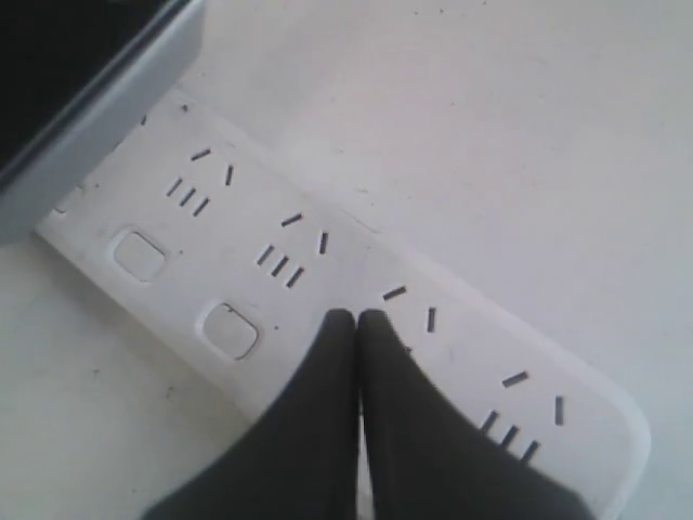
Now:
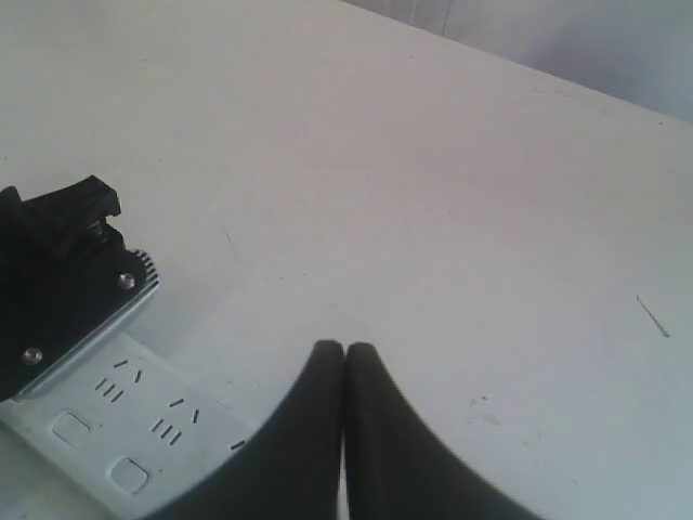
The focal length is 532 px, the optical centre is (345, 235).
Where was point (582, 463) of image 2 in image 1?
out of view
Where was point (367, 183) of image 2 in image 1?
out of view
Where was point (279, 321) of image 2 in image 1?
[422, 117]
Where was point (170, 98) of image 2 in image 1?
out of view
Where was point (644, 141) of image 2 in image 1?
out of view
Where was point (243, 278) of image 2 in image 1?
[360, 40]
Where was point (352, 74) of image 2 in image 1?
out of view
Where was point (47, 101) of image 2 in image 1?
out of view
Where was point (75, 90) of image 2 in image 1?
out of view
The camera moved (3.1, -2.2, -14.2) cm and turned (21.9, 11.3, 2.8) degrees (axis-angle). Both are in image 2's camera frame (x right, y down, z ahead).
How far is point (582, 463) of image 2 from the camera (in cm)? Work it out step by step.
In image 1: out of view, so can't triangulate
Depth ≈ 28.1 cm
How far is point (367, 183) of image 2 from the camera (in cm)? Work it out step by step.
In image 1: out of view, so can't triangulate
Depth ≈ 42.8 cm
